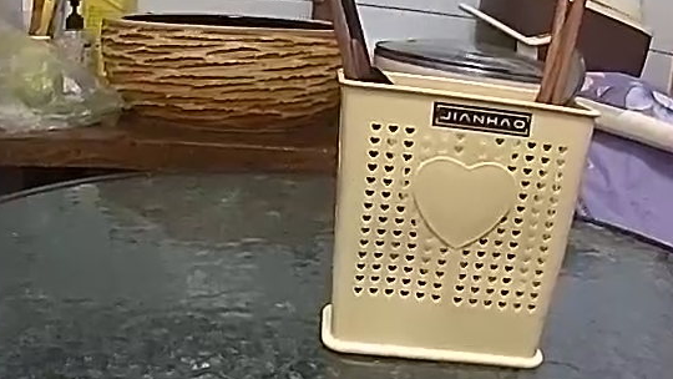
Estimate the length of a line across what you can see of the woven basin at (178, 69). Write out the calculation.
Actual size ~ 14.6 cm
Edge pixels: (219, 15), (219, 126)
Size in pixels = 126 - 15 = 111 px
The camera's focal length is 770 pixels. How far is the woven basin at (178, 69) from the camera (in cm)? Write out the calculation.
Distance from the camera = focal length * actual size / size in pixels = 770 * 14.6 / 111 = 101.3 cm
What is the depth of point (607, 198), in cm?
92.1
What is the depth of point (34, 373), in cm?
40.4
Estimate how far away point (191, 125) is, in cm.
100.3
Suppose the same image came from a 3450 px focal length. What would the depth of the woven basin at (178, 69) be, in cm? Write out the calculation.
Distance from the camera = focal length * actual size / size in pixels = 3450 * 14.6 / 111 = 453.8 cm
